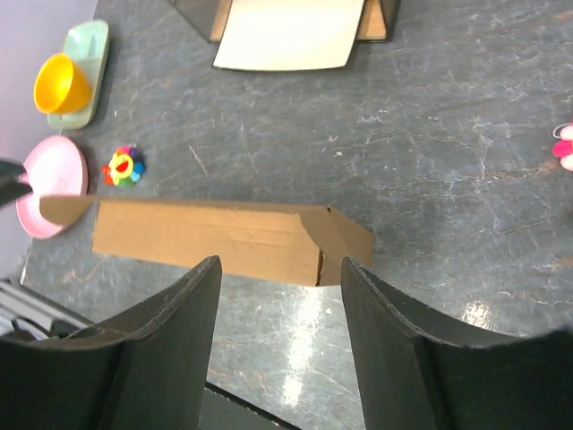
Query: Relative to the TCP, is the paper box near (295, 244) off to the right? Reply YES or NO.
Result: YES
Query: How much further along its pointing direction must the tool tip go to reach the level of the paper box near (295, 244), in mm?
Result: 80 millimetres
